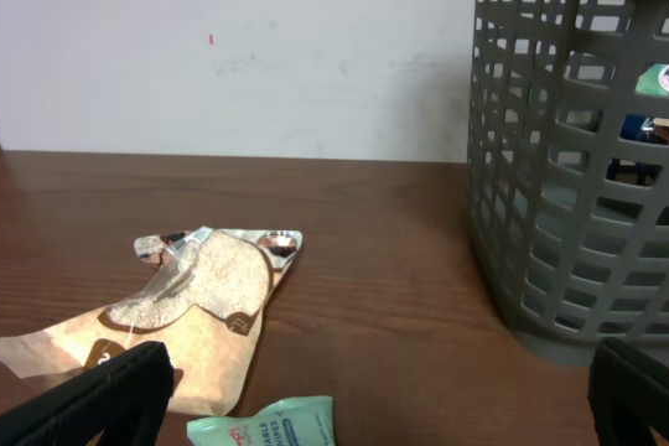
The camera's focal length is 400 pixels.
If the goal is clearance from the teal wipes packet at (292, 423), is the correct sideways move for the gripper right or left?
right
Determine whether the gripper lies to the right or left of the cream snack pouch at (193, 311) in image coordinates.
right
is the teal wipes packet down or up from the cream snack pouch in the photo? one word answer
down
